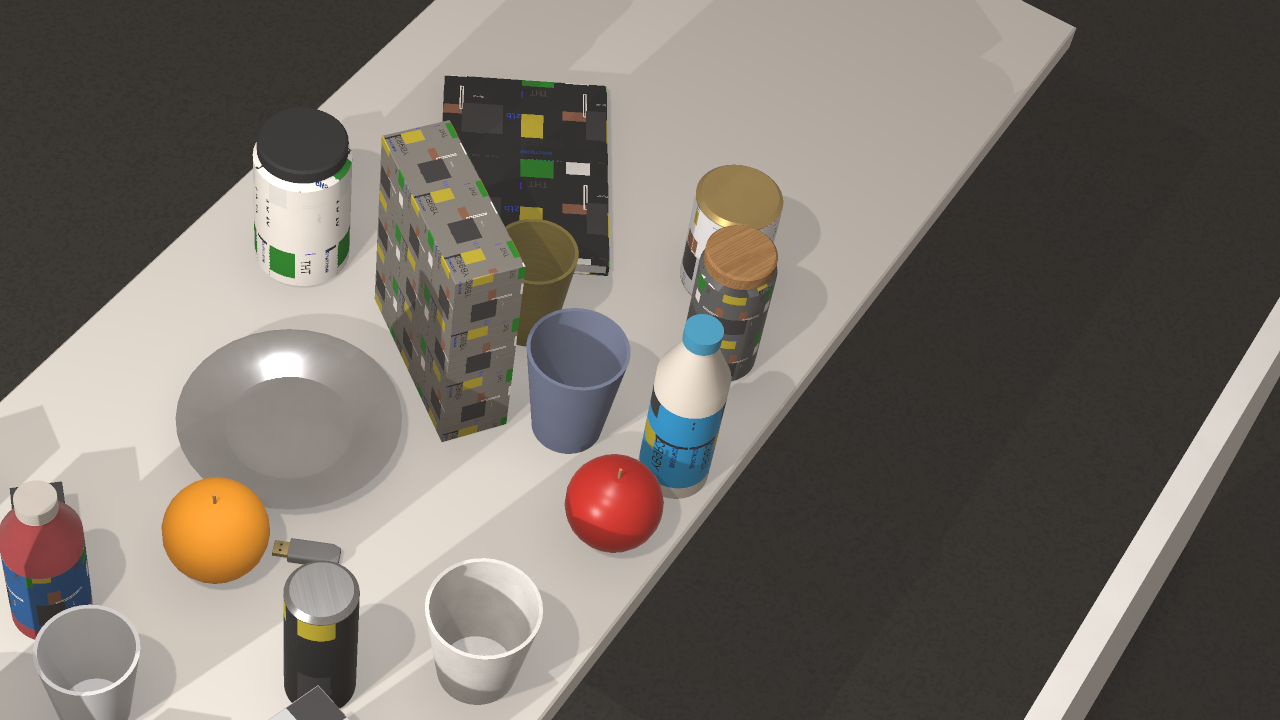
Looking at this photo, what's the depth of the cup @ (88, 662) (m)?

1.67m.

Where along the depth axis is the plug @ (306, 551), counting from the camera (m)?

1.76m.

How far from the camera would you say the jar @ (736, 290) is (m)?

1.83m.

Please tell me the depth of the box @ (447, 279) as seen from the camera. Use m.

1.71m.

